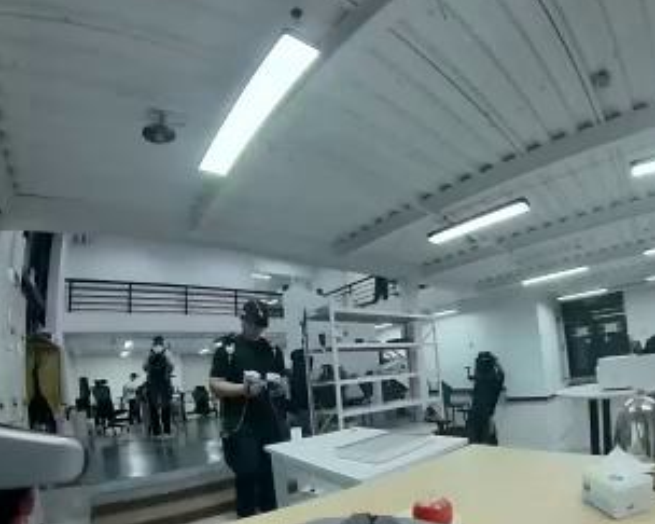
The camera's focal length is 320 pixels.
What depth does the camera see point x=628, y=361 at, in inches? around 67.3 inches
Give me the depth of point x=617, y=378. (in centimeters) around 175.5 centimeters
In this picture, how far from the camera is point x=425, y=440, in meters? around 1.114 meters
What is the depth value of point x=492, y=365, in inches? around 89.2 inches
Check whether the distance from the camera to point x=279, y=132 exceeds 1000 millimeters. yes
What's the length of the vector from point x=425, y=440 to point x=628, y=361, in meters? around 1.909 meters
